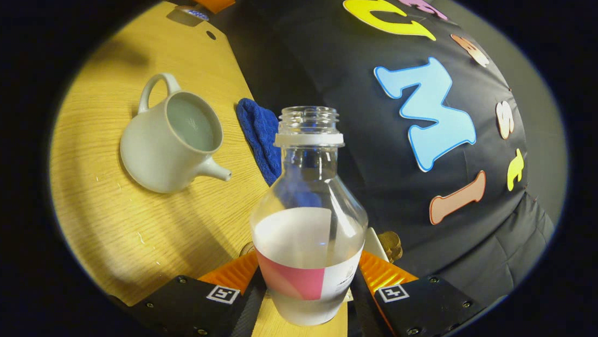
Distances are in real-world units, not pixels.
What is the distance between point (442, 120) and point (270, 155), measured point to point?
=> That's roughly 18.6 inches.
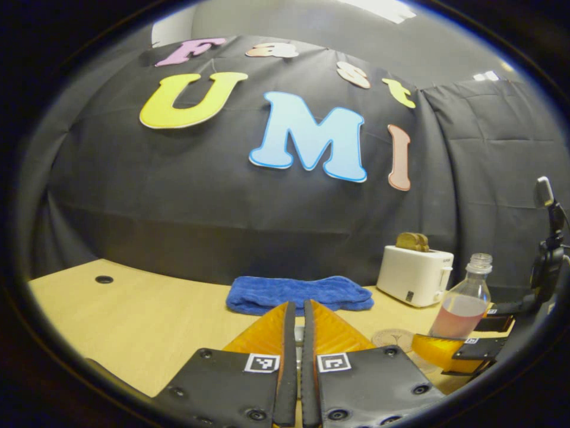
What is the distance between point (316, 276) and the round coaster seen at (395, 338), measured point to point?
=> That's roughly 13.4 inches.
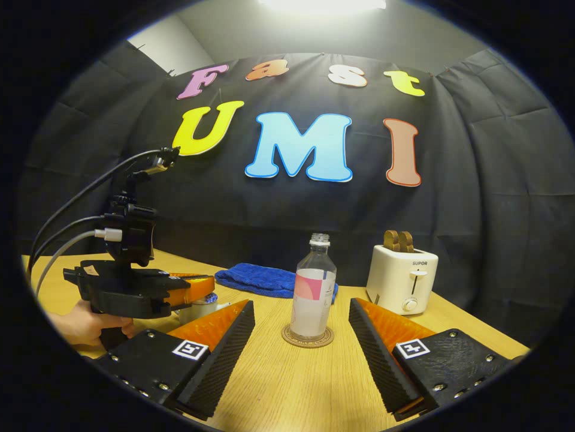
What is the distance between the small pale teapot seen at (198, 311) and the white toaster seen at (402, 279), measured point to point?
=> That's roughly 14.5 inches.
